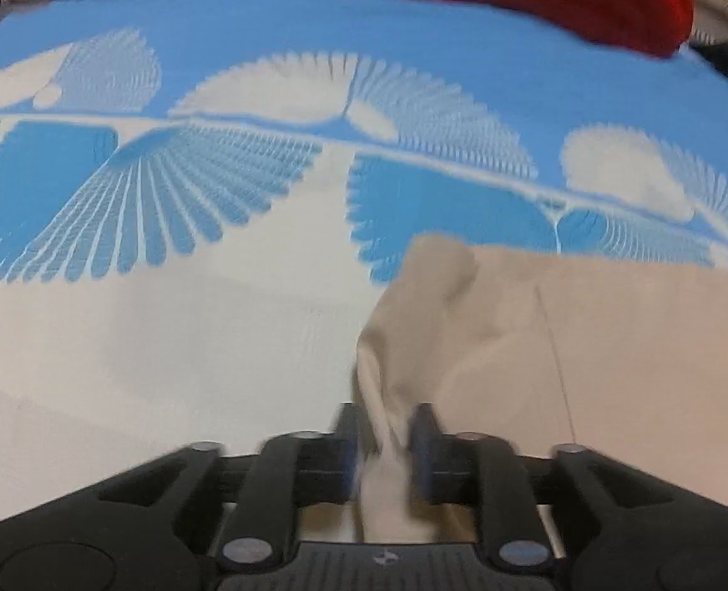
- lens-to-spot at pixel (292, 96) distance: 14 inches
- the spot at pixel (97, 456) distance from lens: 6 inches
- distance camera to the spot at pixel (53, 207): 10 inches
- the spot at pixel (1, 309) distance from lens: 8 inches
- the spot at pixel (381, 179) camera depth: 11 inches
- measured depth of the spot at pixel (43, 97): 13 inches
